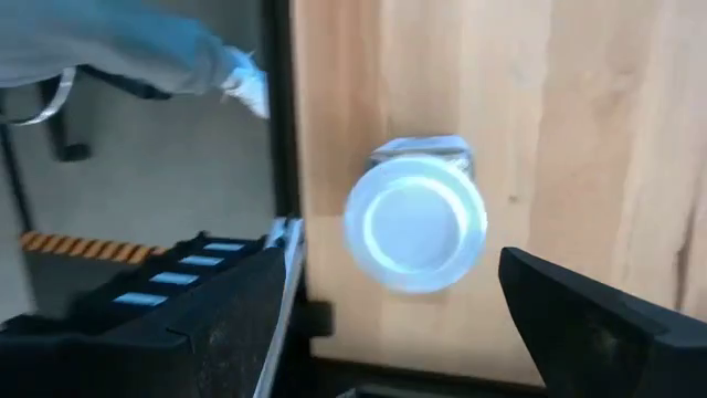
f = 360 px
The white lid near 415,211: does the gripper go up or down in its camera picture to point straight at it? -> Up.
